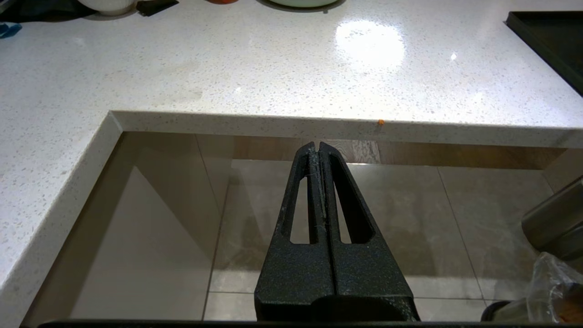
(1) Would you say the surface at (224, 58) or the surface at (507, 137) is farther from the camera?
Solution: surface at (224, 58)
(2) please estimate depth for the surface at (364, 153)
(in cm) Leave out the unit.
Solution: 150.9
(3) From the surface at (381, 13), how far is the surface at (462, 58)? (in cm) Leave out the unit.
Solution: 18.8
(4) farther from camera: the surface at (168, 39) or the surface at (381, 13)?
Solution: surface at (381, 13)
(5) In this picture, how far from the camera is the surface at (462, 58)? (in cm) Leave out the unit.
Solution: 47.7
